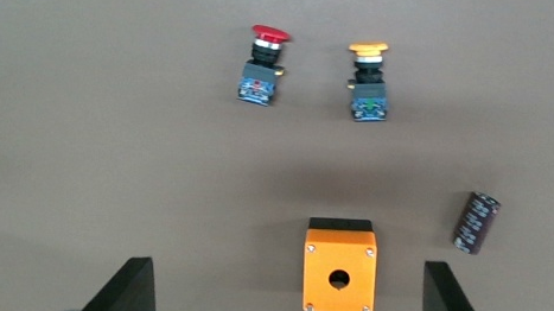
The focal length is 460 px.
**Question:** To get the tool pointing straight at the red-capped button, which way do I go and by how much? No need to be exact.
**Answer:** Left 4 cm / up 9 cm

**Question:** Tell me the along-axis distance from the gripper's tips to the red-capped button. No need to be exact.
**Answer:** 31 cm

